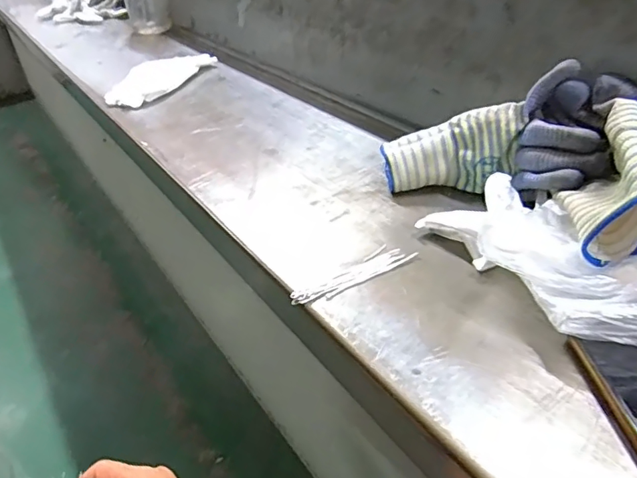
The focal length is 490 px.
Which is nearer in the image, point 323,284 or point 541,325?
point 541,325

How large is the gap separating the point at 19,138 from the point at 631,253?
2.373 metres

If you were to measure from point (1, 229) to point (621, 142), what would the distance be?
176.2 centimetres

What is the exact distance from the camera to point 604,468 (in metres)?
0.261

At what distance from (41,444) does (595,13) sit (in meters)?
1.178

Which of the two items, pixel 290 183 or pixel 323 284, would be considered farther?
pixel 290 183

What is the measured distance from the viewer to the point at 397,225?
0.437 metres

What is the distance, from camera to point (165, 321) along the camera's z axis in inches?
48.27

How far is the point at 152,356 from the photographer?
3.807 feet

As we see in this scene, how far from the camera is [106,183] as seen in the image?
1.784 m

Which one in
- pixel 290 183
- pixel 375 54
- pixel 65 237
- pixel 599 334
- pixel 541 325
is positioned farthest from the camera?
pixel 65 237

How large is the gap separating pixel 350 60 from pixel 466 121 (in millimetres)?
233

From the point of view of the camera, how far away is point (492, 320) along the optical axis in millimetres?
348

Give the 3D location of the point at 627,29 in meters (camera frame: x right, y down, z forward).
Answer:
(0.231, -0.158, 0.381)

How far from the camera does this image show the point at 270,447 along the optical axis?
950mm

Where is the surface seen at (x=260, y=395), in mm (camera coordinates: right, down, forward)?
(-126, 337, 1042)

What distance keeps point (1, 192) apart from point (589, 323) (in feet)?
6.541

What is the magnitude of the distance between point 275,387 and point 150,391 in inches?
11.87

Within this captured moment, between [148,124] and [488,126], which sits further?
[148,124]

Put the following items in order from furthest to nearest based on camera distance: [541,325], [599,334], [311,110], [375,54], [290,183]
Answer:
[311,110], [375,54], [290,183], [541,325], [599,334]

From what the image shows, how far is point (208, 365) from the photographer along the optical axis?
1.125 metres

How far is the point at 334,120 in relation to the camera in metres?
0.632

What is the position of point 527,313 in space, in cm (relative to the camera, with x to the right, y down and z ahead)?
(14.5, 5.2, 35.0)
